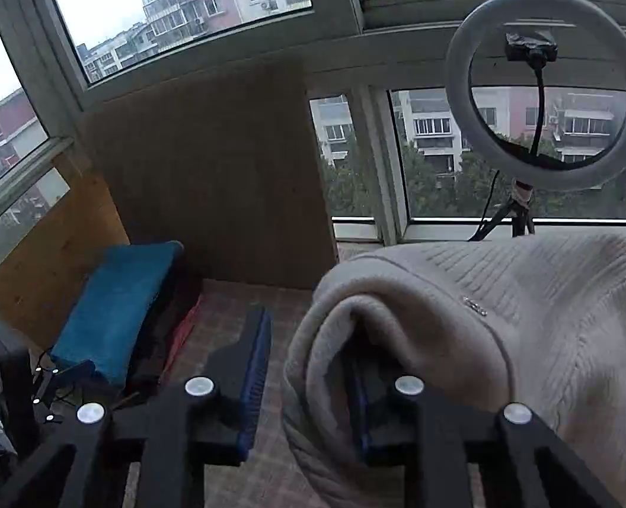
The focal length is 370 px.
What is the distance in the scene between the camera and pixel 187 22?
1.726 ft

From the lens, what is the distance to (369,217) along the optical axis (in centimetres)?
75.4

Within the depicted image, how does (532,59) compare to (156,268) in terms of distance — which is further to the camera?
(156,268)

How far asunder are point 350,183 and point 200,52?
38.3cm

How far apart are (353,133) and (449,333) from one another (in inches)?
22.64

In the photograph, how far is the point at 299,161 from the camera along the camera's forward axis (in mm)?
566

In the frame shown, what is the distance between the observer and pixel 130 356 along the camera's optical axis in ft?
1.867

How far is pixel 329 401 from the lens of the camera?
0.104 metres

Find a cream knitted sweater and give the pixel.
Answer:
(539, 319)

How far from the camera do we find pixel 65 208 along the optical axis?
76.0 cm

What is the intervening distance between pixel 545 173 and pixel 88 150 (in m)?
0.985

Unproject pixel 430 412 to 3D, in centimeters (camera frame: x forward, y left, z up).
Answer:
(7.4, -2.6, -3.6)

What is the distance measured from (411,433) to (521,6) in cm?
37.9

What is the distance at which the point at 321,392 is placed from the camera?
0.104 m

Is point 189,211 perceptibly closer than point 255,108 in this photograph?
No

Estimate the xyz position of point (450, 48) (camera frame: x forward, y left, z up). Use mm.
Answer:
(349, -162, 233)

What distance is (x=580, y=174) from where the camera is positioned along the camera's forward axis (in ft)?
1.160
